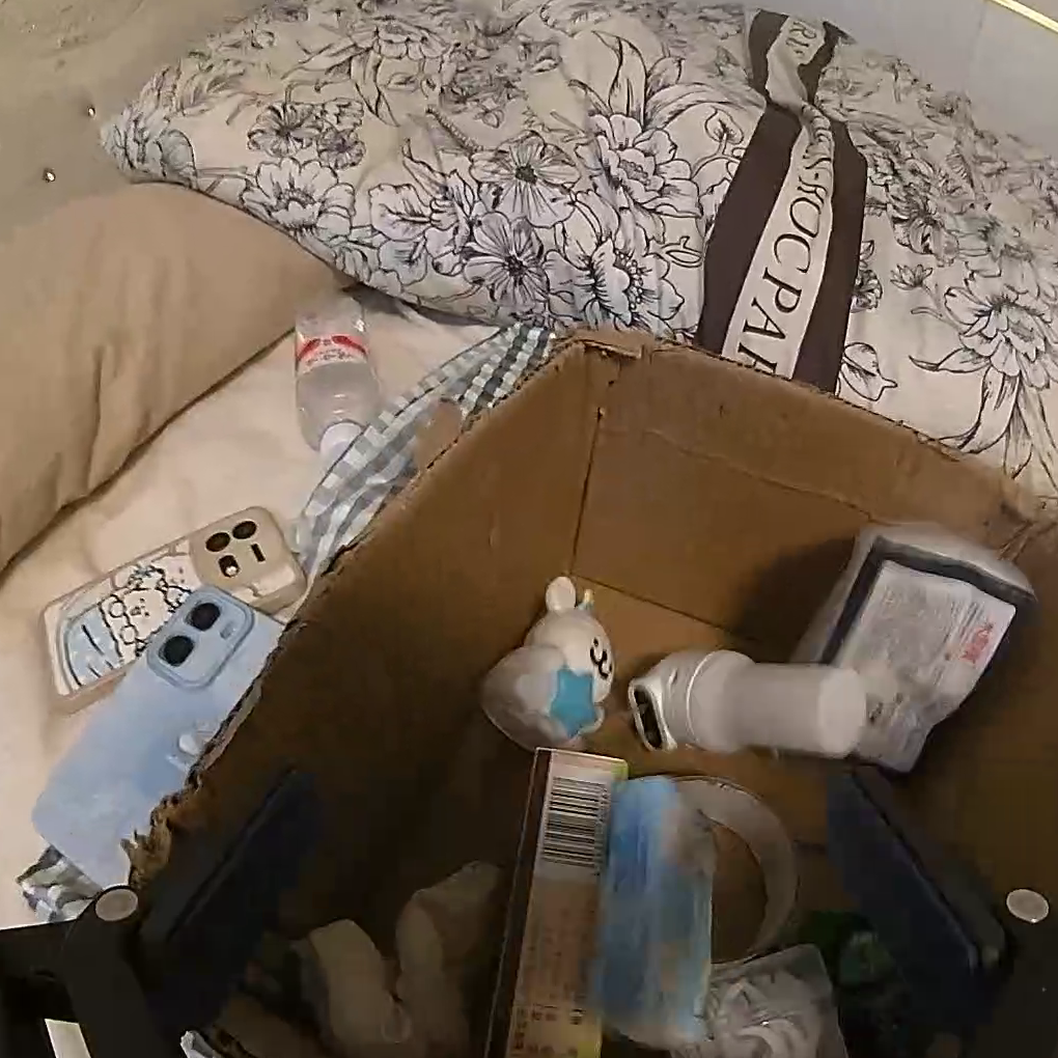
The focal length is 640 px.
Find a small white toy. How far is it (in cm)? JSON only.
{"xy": [545, 692], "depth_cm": 24.9}
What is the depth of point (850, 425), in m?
0.235
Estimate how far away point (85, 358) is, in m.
0.330
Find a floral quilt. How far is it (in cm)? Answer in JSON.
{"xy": [493, 130], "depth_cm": 44.6}
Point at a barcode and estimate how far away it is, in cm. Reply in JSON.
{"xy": [574, 809], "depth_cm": 18.4}
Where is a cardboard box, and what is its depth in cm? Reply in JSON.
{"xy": [700, 491], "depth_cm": 28.4}
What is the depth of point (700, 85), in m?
0.405
